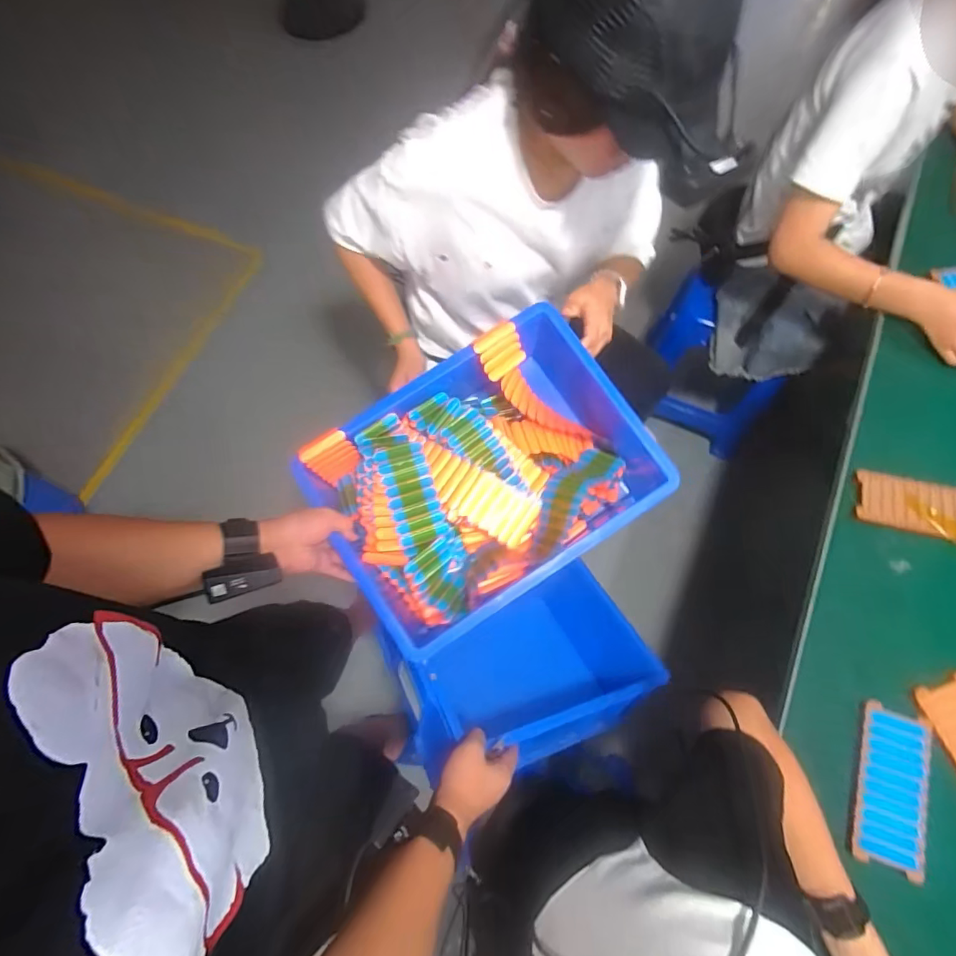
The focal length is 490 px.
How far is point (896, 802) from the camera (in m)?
0.59
